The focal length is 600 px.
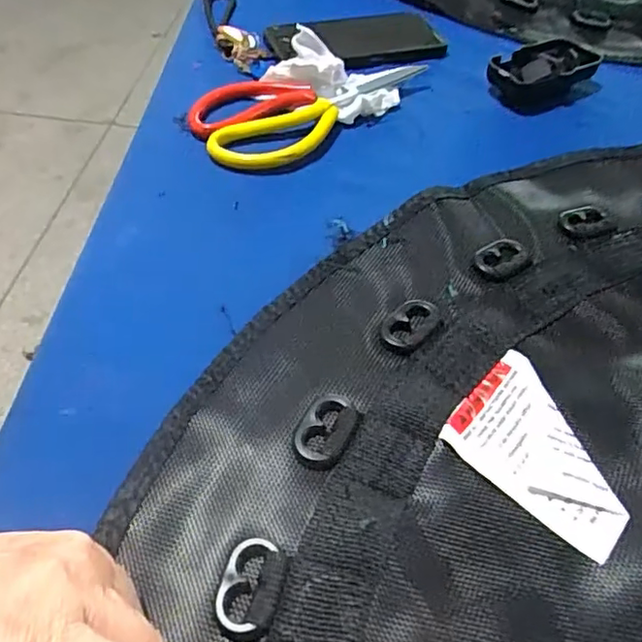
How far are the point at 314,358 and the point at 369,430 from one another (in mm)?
52

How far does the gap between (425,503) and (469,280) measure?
15.1 cm

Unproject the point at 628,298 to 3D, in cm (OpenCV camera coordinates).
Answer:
(19.3, -1.4, 37.5)

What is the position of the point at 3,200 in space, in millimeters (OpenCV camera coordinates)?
(-789, -300, 1488)

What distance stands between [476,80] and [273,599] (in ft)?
1.545

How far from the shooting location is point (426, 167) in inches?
18.29

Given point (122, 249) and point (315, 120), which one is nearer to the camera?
point (122, 249)

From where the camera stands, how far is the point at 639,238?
0.413m

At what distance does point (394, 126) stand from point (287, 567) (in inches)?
14.26

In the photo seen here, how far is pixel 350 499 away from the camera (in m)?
0.278

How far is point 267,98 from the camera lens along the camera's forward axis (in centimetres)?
49.4

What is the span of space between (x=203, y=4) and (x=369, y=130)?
272 mm

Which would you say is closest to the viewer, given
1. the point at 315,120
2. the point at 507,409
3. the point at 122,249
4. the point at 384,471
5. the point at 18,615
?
the point at 18,615

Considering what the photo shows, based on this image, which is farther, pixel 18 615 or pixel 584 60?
pixel 584 60

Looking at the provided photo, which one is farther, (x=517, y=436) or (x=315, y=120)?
(x=315, y=120)

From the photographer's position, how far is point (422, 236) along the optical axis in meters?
0.395

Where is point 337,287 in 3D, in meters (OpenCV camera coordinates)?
(0.010, -0.021, 0.369)

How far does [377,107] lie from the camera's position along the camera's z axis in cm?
49.9

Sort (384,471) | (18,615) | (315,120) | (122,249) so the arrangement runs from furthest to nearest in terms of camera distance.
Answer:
1. (315,120)
2. (122,249)
3. (384,471)
4. (18,615)

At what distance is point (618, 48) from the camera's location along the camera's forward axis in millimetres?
625

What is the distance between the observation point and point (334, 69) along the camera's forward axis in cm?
50.1

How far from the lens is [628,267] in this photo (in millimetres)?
393

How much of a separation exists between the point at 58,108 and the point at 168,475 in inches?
71.53
